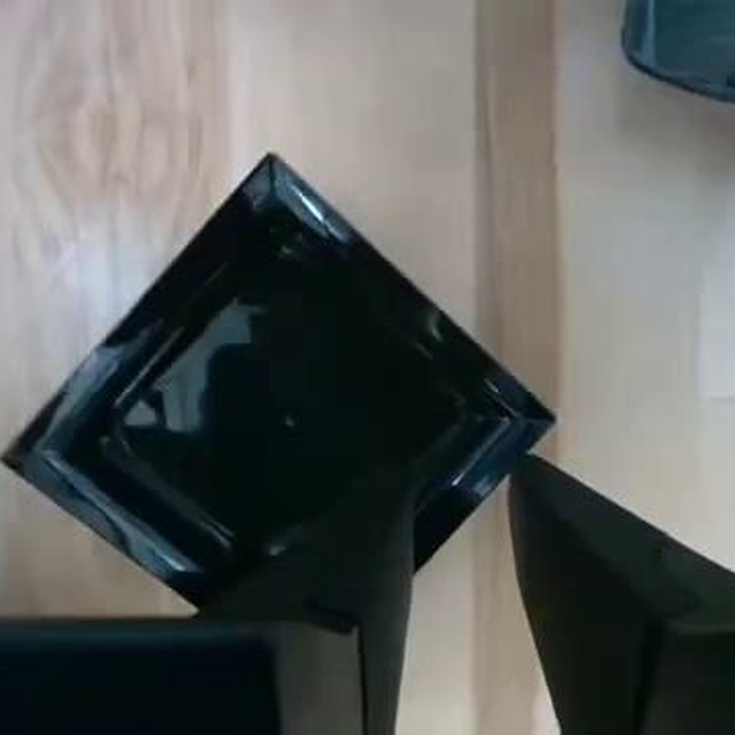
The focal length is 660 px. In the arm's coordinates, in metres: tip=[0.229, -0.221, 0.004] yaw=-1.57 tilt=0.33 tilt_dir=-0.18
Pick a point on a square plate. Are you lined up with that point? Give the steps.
Square plate: at (268, 378)
Spot straight below the gripper: (455, 475)
Offset right in the picture ~ -0.034 m
Offset up in the picture ~ 0.018 m
Picture right, in the arm's axes = (cos(yaw), sin(yaw)) = (cos(-1.57), sin(-1.57)) = (0.001, -1.000)
Picture up, in the arm's axes = (-sin(yaw), cos(yaw)) = (1.000, 0.001)
Move = offset right * picture right + offset up * picture up = -0.034 * (0.001, -1.000) + 0.018 * (1.000, 0.001) = (0.018, 0.034) m
Target = tip + move = (0.229, -0.221) + (0.018, 0.034) = (0.247, -0.187) m
Distance to move = sqrt(0.018**2 + 0.034**2) = 0.038 m
Lined up (within 0.02 m)? 0.038 >= 0.02, so no
